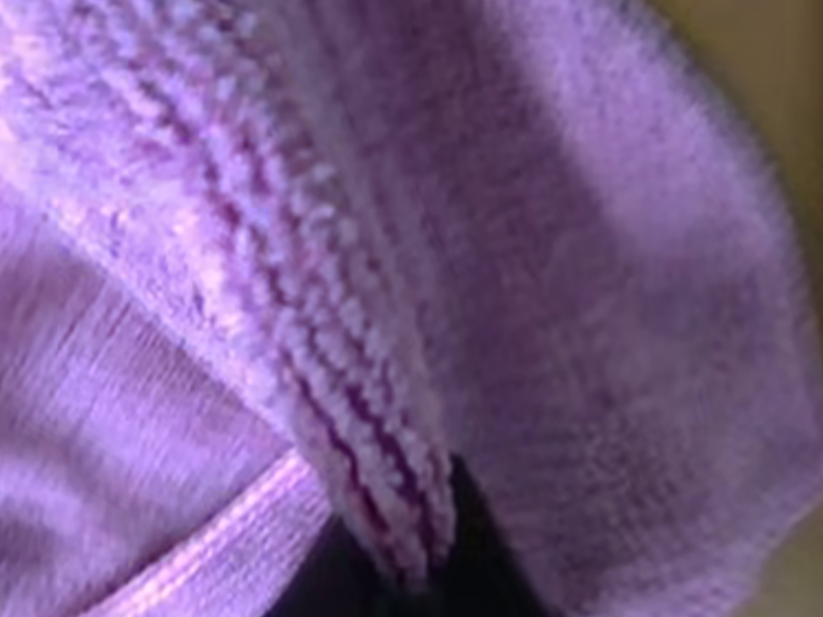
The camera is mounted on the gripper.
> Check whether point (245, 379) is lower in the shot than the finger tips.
no
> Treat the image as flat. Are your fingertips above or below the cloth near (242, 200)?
below
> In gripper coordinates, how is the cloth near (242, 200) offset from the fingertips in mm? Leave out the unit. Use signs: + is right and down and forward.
-22, -36, 20
